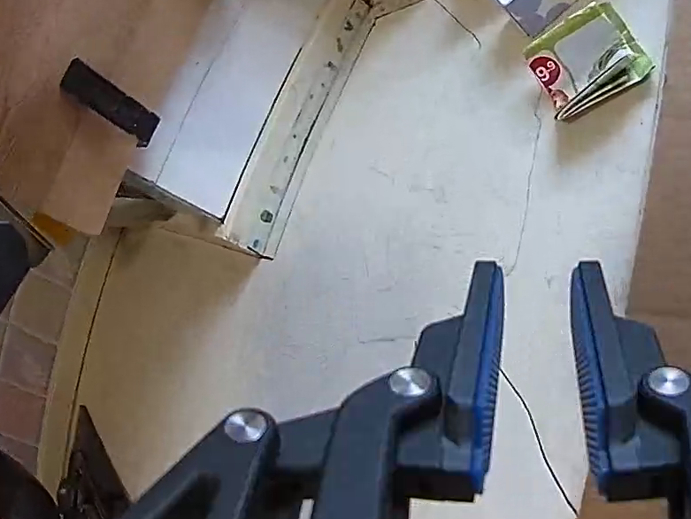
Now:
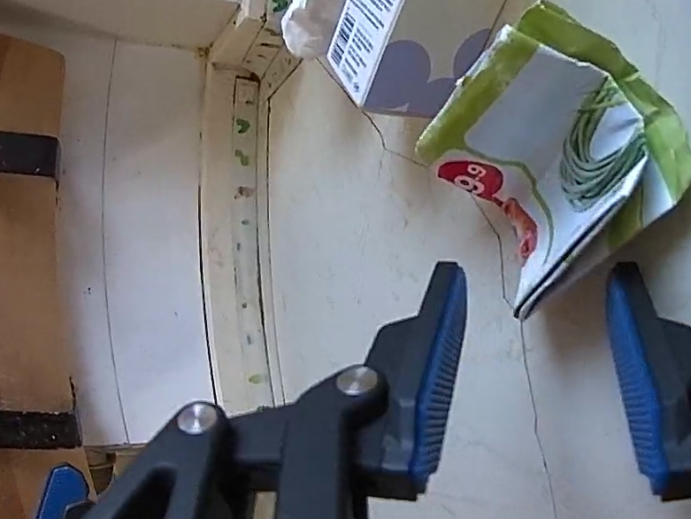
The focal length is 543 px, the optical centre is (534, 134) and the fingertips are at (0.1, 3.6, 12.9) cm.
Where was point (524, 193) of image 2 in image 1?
[567, 85]
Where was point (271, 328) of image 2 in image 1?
[306, 159]
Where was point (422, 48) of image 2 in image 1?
out of view
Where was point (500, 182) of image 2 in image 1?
[557, 76]
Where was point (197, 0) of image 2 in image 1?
out of view
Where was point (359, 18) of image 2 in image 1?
out of view
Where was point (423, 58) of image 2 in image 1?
[539, 1]
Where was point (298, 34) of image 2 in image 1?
out of view
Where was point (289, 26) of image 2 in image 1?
out of view
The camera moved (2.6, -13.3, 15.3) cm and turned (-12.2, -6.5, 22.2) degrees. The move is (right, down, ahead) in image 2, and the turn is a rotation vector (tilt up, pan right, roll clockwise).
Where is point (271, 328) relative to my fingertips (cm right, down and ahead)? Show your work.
In image 1: (306, 159)
Lens distortion: too large to triangulate
Depth by eye ~ 30.4 cm
Right of the camera ~ -17.0 cm
Down from the camera ~ 12.4 cm
Offset = (right, down, depth) - fingertips = (-17.0, 12.4, 30.4) - (0.1, 3.6, 12.9) = (-17.1, 8.8, 17.5) cm
Between the fingers? no
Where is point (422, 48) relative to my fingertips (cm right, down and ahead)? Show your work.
In image 1: out of view, so can't triangulate
Depth by eye ~ 15.9 cm
Right of the camera = (x - centre x) * depth / focal length = (422 - 534) * 15.9 / 543 = -3.3 cm
Down from the camera = (y - centre y) * depth / focal length = (48 - 134) * 15.9 / 543 = -2.5 cm
Offset = (right, down, depth) - fingertips = (-3.3, -2.5, 15.9) - (0.1, 3.6, 12.9) = (-3.4, -6.1, 3.0) cm
Between the fingers? no
